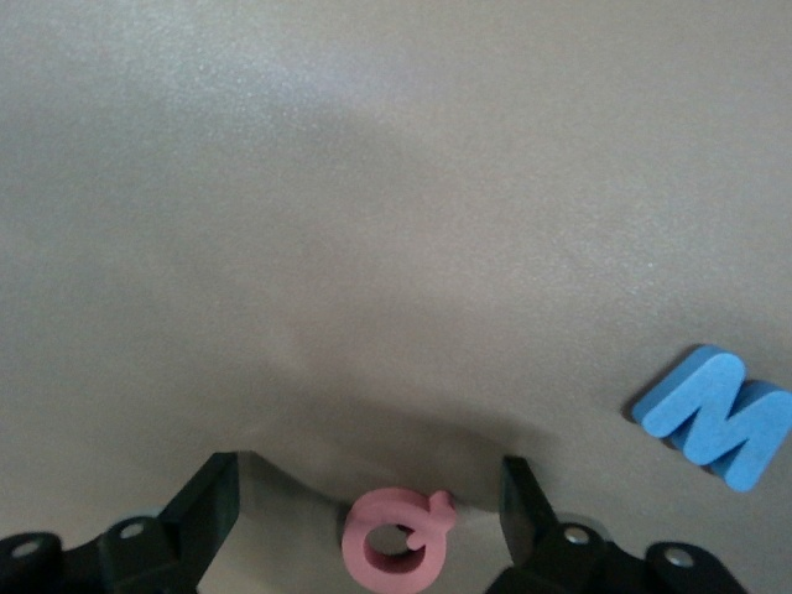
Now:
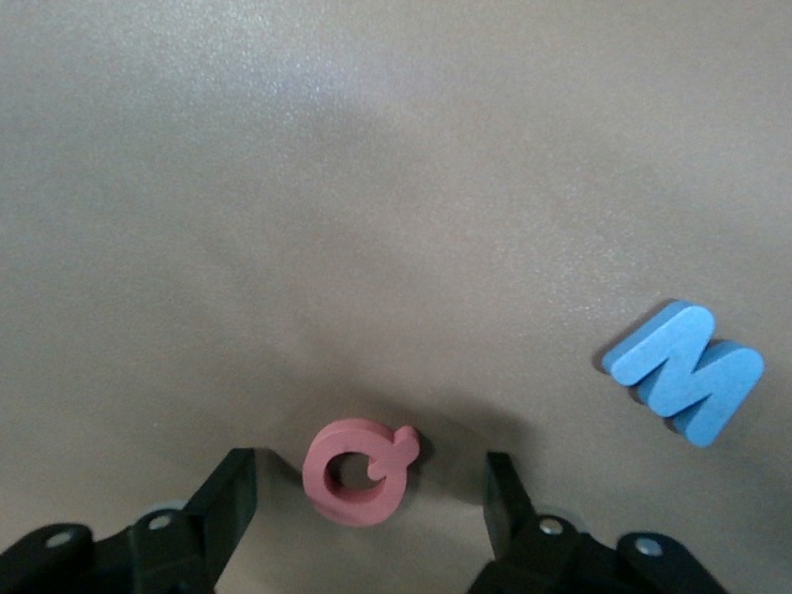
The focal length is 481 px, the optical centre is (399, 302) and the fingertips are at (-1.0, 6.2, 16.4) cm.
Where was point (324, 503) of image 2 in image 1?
[366, 575]
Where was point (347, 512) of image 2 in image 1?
[388, 582]
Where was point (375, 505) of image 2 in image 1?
[416, 574]
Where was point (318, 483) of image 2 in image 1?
[359, 556]
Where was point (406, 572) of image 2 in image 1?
out of view
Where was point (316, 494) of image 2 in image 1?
[355, 566]
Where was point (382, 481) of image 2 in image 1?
[422, 550]
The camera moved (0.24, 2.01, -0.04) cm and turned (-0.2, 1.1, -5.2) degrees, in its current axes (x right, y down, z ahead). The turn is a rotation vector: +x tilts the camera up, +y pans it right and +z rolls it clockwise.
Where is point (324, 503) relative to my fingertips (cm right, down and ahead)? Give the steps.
Match in image 1: (366, 575)
Lens distortion: small
Corrected for the turn = (366, 575) rotated by (0.2, -1.1, 5.2) degrees = (332, 569)
Parallax in y = 569 − 503 = 66 px
Pixels from centre = 569 − 302 = 267 px
Depth = (focal length × move down − pixels from centre × move ahead) / parallax = (481 × 2.01 − 267 × (-0.04)) / 66 = (966.81 − (-10.68)) / 66 = 977.49 / 66 = 14.8 cm
Right of the camera = (x − centre x) × depth / focal length = (324 − 399) × 14.8 / 481 = -2.3 cm
Down from the camera = (y − centre y) × depth / focal length = (503 − 302) × 14.8 / 481 = 6.2 cm
Offset = (right, down, depth) − fingertips = (-2.3, 6.2, 14.8) − (-1.0, 6.2, 16.4) = (-1.3, 0.0, -1.6) cm
Would the fingertips close on that exact spot? yes
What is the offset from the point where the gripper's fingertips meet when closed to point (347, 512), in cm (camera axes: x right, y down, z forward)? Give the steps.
Match in image 1: (388, 582)
Lens distortion: small
Corrected for the turn = (388, 582) rotated by (0.2, -1.1, 5.2) degrees = (354, 578)
Parallax in y = 578 − 512 = 66 px
Pixels from centre = 578 − 302 = 276 px
Depth = (focal length × move down − pixels from centre × move ahead) / parallax = (481 × 2.01 − 276 × (-0.04)) / 66 = (966.81 − (-11.04)) / 66 = 977.85 / 66 = 14.8 cm
Right of the camera = (x − centre x) × depth / focal length = (347 − 399) × 14.8 / 481 = -1.6 cm
Down from the camera = (y − centre y) × depth / focal length = (512 − 302) × 14.8 / 481 = 6.5 cm
Offset = (right, down, depth) − fingertips = (-1.6, 6.5, 14.8) − (-1.0, 6.2, 16.4) = (-0.6, 0.3, -1.6) cm
Would the fingertips close on that exact spot? yes
